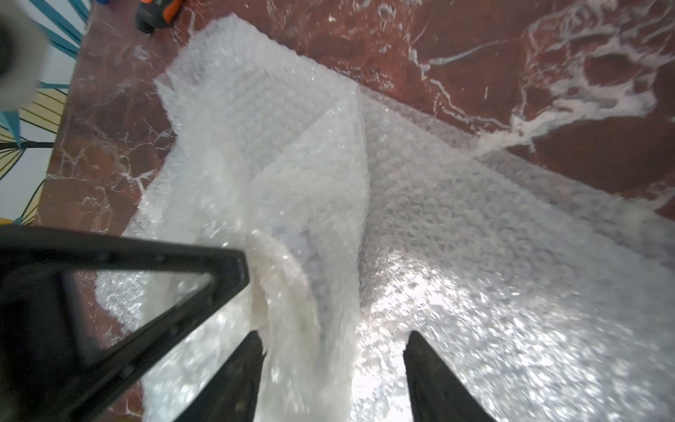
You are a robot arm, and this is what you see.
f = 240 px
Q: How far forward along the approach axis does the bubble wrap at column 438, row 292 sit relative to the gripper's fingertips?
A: Roughly 0.064 m.
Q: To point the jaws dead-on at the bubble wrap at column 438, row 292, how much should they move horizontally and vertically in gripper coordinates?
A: Move the gripper 0.076 m right and 0.038 m down.
